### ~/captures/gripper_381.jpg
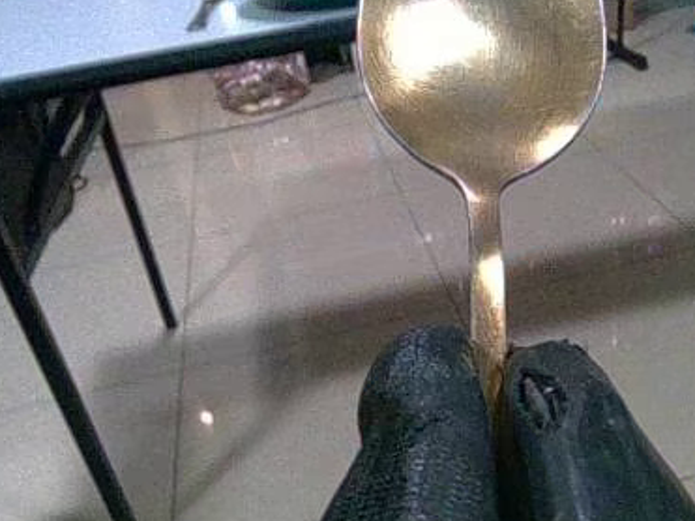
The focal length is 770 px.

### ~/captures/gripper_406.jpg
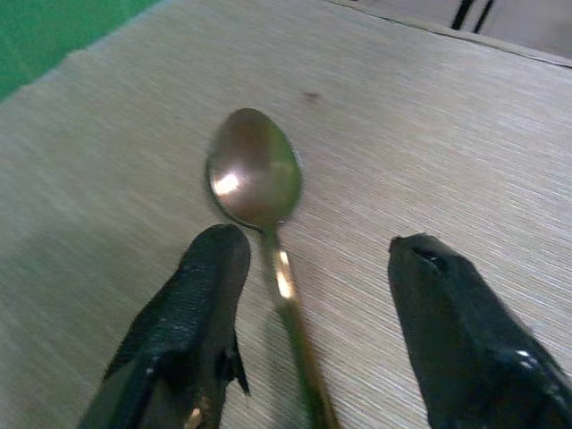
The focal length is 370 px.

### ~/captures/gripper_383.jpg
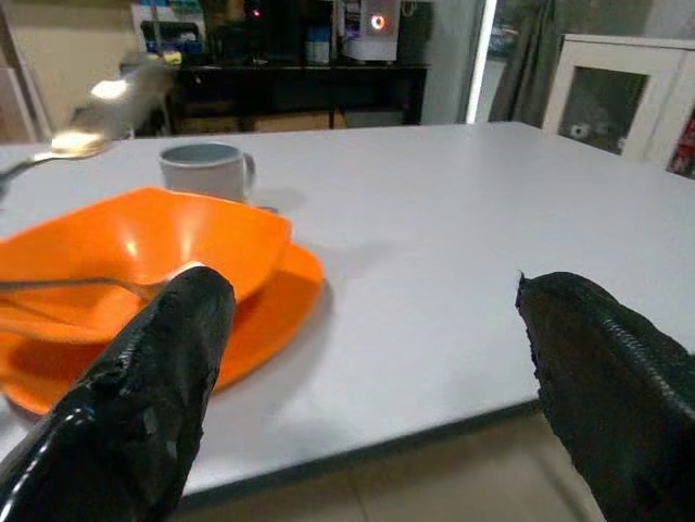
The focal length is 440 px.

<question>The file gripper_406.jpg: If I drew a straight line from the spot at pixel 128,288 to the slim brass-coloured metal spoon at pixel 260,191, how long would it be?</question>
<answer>approx 6.8 cm</answer>
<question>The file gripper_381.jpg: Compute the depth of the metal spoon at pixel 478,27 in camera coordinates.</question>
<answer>Looks like 11.9 cm.</answer>
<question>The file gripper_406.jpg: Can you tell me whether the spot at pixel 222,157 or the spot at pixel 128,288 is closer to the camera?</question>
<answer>Looks like the spot at pixel 128,288.</answer>
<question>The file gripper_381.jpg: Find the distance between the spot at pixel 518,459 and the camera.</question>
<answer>Looks like 7.1 cm.</answer>
